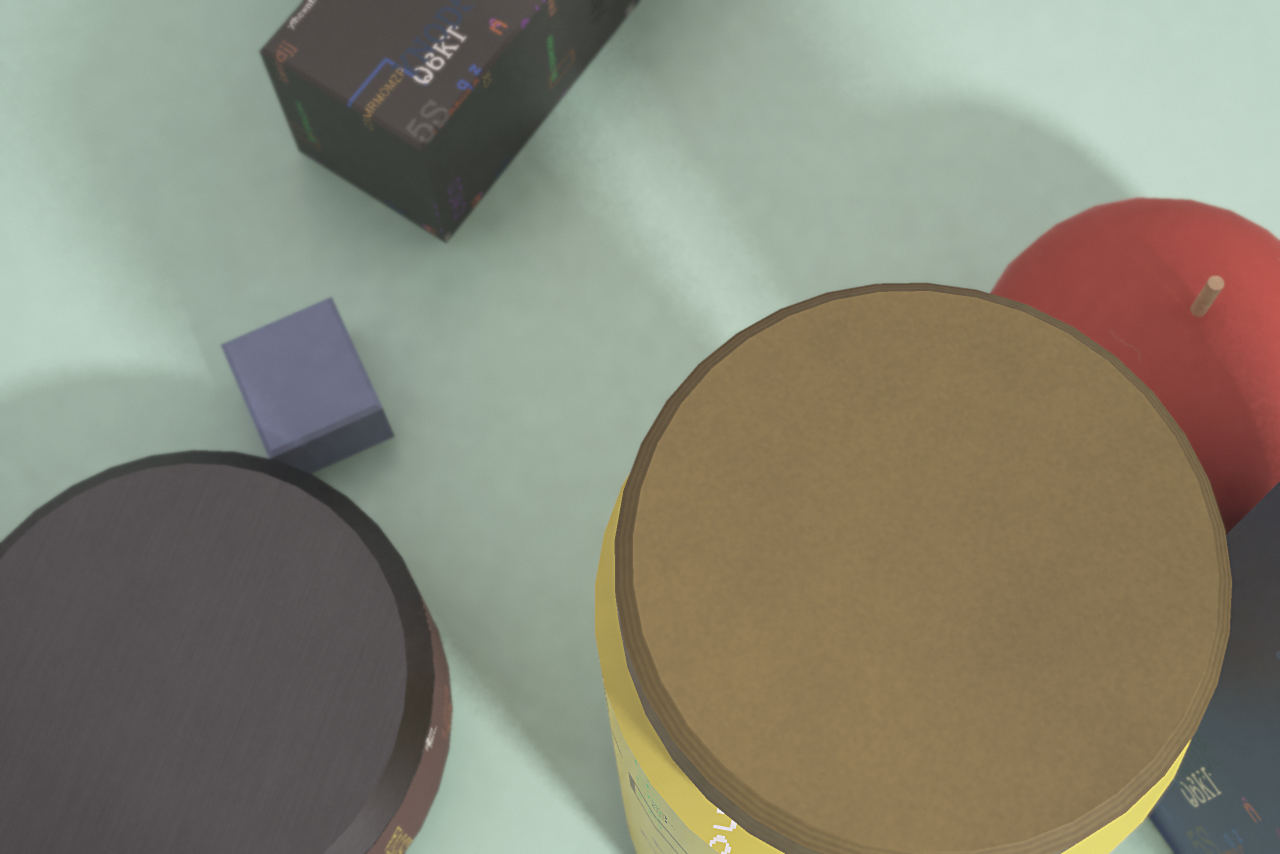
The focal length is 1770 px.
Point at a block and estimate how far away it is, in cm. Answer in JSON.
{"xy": [307, 389], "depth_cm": 33.1}
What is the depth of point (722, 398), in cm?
19.3
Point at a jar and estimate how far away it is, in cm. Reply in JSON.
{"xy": [908, 588], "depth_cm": 18.5}
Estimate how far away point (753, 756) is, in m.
0.180
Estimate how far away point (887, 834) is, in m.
0.177
